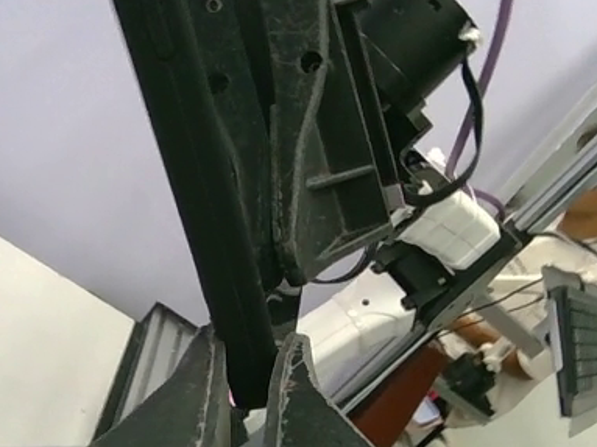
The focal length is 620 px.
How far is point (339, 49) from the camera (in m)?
0.216
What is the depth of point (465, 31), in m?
0.283
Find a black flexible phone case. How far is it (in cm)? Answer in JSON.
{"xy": [181, 97], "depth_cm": 10.8}
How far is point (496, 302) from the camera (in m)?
0.845
